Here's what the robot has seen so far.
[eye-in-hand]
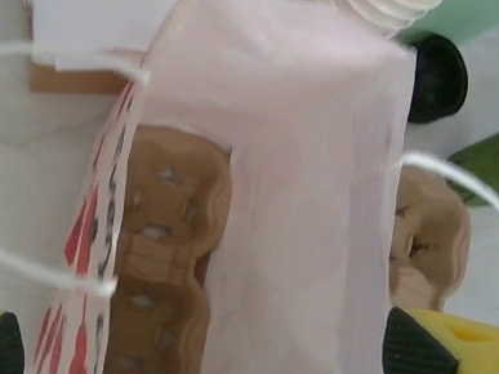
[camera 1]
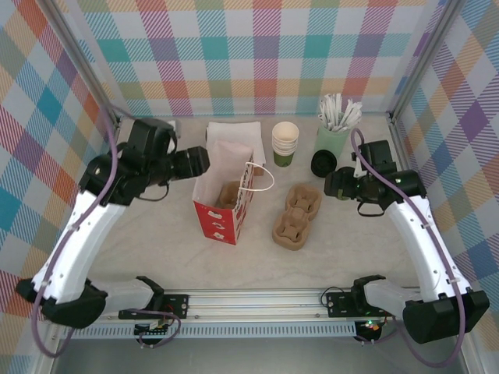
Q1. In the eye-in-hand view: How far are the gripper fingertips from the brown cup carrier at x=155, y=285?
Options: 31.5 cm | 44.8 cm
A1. 31.5 cm

